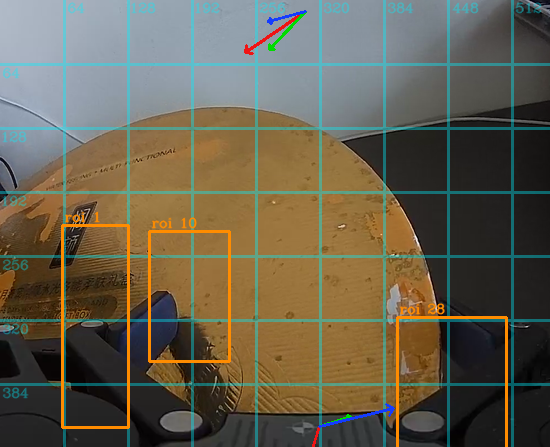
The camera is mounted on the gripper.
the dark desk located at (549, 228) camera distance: 11.5 inches
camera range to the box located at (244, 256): 5.6 inches
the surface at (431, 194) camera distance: 14.6 inches
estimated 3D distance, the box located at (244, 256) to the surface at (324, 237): 1.1 inches
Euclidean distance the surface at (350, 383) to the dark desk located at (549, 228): 11.3 inches
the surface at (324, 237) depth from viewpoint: 5.3 inches
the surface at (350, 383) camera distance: 4.0 inches
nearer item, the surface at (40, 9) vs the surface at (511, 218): the surface at (511, 218)
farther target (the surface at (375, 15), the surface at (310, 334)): the surface at (375, 15)
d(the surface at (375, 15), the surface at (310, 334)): 14.8 inches
